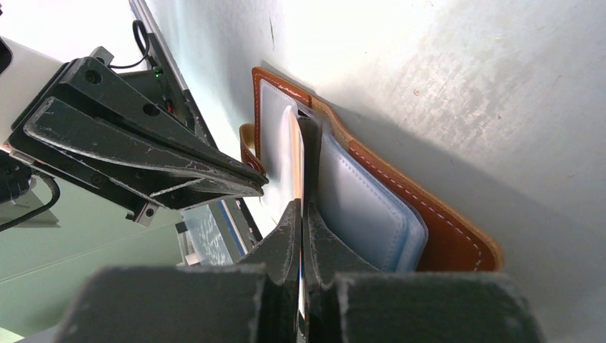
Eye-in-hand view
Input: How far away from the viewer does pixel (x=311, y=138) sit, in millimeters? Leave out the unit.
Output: 133
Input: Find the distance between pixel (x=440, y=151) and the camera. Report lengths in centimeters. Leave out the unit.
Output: 9.2
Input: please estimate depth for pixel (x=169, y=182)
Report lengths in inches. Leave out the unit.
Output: 8.0
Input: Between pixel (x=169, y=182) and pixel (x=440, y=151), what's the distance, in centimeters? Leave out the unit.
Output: 17.2
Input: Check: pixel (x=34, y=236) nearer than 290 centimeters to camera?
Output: Yes
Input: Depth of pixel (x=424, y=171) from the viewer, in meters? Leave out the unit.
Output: 0.099
